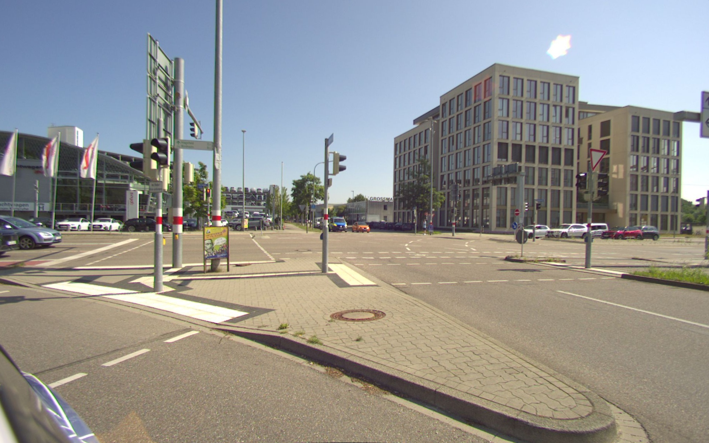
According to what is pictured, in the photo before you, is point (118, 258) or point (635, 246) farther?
point (635, 246)

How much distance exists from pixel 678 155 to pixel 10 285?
96.0m

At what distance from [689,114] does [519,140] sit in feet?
162

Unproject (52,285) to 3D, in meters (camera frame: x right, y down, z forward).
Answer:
(-6.94, 1.48, 8.61)

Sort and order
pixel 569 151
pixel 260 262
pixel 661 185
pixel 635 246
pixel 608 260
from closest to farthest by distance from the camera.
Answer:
pixel 260 262 → pixel 608 260 → pixel 635 246 → pixel 569 151 → pixel 661 185

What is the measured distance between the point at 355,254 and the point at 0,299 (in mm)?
11640

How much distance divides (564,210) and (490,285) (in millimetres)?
64314

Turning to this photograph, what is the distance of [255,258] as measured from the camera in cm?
1440

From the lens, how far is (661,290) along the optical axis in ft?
27.0

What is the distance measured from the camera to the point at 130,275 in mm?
10130

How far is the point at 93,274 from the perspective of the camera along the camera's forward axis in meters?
10.1

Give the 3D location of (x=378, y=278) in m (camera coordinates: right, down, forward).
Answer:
(0.74, 1.43, 9.32)

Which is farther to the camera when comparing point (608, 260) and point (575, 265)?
point (608, 260)

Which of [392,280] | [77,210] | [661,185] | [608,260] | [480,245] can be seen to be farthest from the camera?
[661,185]

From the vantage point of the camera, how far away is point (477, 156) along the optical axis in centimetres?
6332

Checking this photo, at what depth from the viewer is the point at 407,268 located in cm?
1192

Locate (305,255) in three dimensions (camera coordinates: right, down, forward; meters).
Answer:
(-1.81, 1.43, 15.55)

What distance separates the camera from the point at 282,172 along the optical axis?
160 feet

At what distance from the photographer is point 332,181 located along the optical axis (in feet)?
31.9

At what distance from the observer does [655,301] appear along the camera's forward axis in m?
6.85

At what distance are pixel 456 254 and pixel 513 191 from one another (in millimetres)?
48809

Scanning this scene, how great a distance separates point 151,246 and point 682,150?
92049mm
